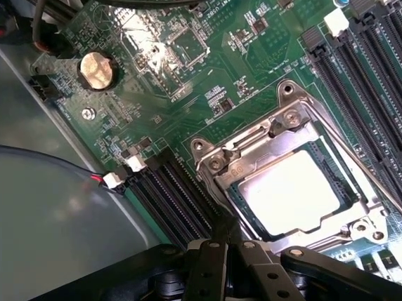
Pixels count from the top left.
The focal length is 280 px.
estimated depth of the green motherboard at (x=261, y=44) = 0.13 m
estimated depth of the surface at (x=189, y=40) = 0.14 m
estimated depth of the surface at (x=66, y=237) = 0.14 m
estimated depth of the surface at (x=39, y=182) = 0.14 m
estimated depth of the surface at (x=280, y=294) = 0.08 m
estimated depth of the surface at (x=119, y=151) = 0.17 m
